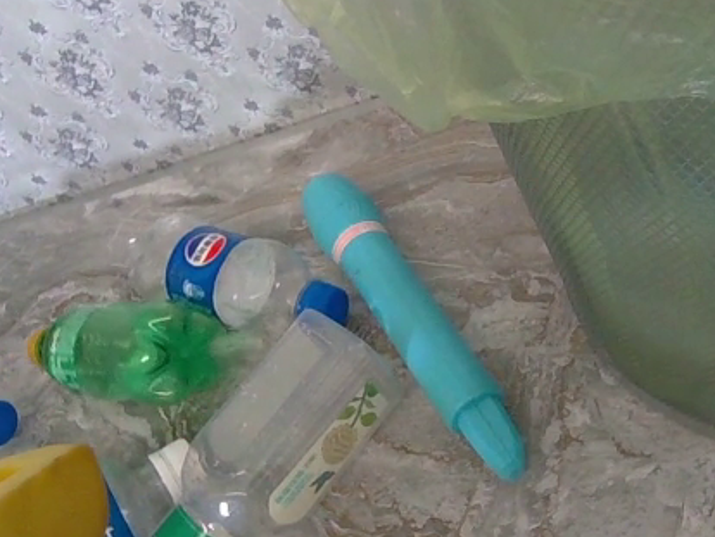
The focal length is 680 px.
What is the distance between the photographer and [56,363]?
1.433ft

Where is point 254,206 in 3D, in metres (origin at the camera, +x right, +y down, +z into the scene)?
(-0.079, -0.049, 0.534)

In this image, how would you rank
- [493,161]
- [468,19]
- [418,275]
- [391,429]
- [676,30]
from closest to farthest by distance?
[676,30]
[468,19]
[391,429]
[418,275]
[493,161]

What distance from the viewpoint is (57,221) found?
0.64 meters

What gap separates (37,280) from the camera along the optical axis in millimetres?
597

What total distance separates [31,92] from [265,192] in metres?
0.23

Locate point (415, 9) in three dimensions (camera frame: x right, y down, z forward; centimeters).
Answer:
(1.2, -5.3, 13.4)

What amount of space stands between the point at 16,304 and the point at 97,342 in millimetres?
212

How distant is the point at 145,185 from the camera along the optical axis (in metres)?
0.62

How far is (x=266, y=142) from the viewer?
58.1 centimetres

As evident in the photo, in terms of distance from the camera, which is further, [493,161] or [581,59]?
[493,161]

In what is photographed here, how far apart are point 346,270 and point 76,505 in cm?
32.3

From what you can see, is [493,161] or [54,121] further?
[54,121]

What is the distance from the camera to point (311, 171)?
0.53 m

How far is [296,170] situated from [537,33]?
1.400 ft

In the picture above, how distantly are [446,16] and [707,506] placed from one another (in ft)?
0.82

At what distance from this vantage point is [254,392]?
0.35 meters

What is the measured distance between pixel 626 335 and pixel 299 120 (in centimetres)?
39.9

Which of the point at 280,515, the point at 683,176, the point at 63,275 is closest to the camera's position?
the point at 683,176

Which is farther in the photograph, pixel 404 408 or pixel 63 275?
pixel 63 275

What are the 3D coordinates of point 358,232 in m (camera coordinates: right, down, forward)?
(0.001, -0.022, 0.413)

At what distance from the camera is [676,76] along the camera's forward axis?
119 millimetres

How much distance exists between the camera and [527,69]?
0.441 ft
